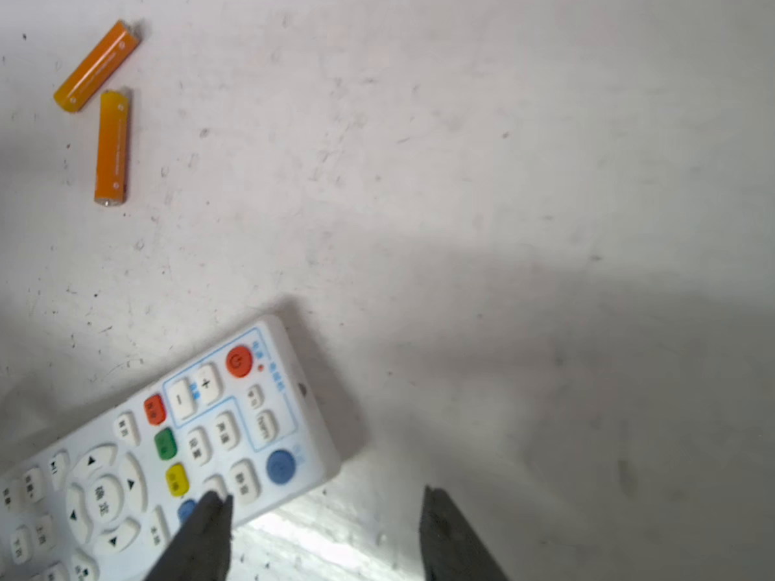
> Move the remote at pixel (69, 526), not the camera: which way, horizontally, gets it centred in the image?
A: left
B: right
B: right
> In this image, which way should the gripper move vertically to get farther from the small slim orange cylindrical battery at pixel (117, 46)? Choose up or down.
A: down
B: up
A: down
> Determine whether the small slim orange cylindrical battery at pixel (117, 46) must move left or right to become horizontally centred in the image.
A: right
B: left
A: right
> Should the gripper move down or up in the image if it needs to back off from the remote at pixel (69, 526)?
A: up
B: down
A: up
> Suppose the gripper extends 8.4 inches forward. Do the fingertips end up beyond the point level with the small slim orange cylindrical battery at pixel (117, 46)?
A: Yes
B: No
A: Yes
